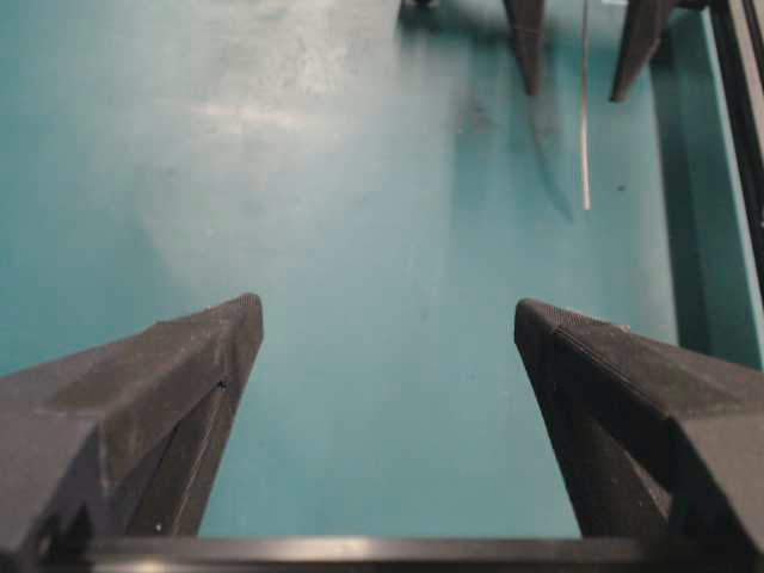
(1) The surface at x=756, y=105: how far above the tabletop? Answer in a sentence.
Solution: Relative to the tabletop, the height of the surface at x=756, y=105 is 3.3 cm.
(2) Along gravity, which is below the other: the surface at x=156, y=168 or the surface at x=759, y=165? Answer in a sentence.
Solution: Of the surface at x=156, y=168 and the surface at x=759, y=165, the surface at x=156, y=168 is lower.
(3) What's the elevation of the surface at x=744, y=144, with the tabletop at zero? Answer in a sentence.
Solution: Relative to the tabletop, the height of the surface at x=744, y=144 is 2.2 cm.
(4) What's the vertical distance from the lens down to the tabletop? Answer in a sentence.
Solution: The lens's height over the tabletop is 25.3 cm.
